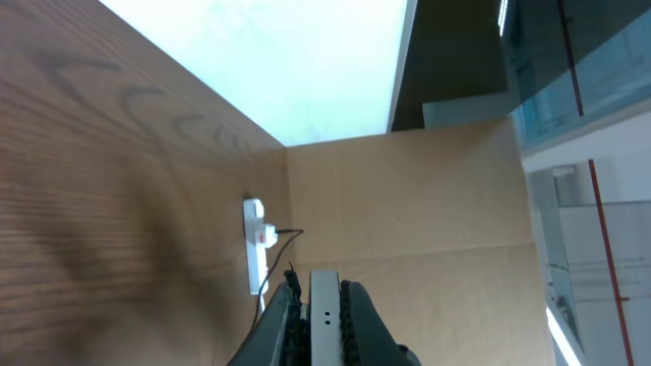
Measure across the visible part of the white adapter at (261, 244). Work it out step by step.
Physical size ≈ 17.8 cm
Endpoints: (258, 199), (264, 278)
Apparent size = √((264 − 258)² + (278 − 199)²) = 79 px
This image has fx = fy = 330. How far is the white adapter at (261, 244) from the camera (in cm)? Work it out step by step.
Depth = focal length × physical size ÷ apparent size = 330 × 17.8 ÷ 79 = 74.4 cm
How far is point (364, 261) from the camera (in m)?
1.114
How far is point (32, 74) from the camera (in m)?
0.284
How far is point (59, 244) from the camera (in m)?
0.291
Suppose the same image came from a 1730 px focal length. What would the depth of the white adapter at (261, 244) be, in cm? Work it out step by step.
Depth = focal length × physical size ÷ apparent size = 1730 × 17.8 ÷ 79 = 389.8 cm
